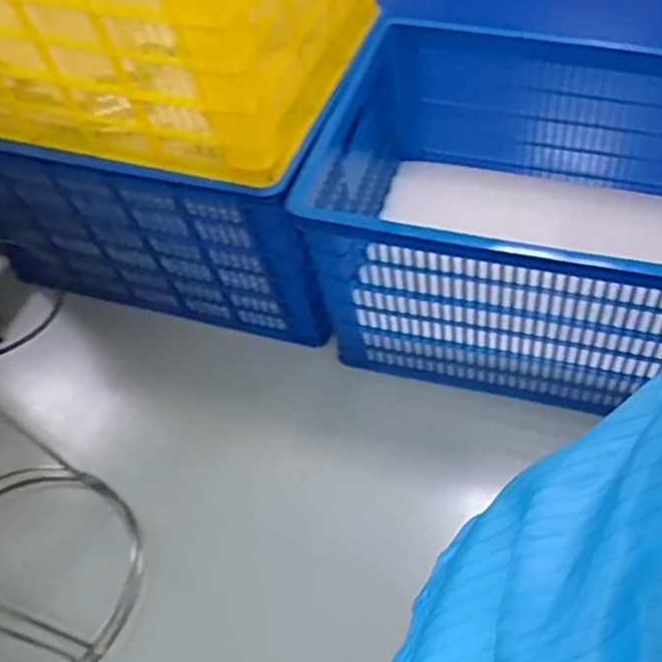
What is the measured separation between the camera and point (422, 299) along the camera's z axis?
3.538ft

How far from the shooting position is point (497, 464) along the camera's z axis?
3.849 ft

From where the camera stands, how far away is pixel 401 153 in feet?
4.799

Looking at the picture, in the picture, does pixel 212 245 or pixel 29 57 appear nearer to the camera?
pixel 29 57

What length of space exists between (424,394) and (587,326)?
32.5cm

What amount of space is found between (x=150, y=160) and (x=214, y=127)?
0.171 metres

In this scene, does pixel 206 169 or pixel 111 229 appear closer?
pixel 206 169

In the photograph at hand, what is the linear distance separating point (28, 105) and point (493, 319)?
2.378 feet

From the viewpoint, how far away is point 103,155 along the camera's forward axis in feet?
3.709

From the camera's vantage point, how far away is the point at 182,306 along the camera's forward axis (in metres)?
1.415

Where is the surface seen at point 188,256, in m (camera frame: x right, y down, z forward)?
(-0.227, -0.125, 1.266)

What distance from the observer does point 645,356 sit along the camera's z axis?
3.340ft

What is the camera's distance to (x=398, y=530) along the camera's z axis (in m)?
1.170

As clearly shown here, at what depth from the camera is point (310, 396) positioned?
1261mm

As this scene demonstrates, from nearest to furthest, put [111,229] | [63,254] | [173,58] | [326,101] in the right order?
[173,58], [326,101], [111,229], [63,254]

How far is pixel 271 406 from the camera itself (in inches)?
50.01

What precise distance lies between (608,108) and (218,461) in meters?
0.909

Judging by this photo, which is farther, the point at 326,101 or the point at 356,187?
the point at 356,187

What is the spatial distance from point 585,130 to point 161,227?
76.1 cm

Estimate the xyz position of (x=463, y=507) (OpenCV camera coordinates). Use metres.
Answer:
(0.223, 0.290, 1.165)

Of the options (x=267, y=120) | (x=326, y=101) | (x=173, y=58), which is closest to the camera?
(x=173, y=58)

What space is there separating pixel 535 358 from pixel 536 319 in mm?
108

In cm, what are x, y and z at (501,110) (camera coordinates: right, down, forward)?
(32.0, -40.9, 130.1)
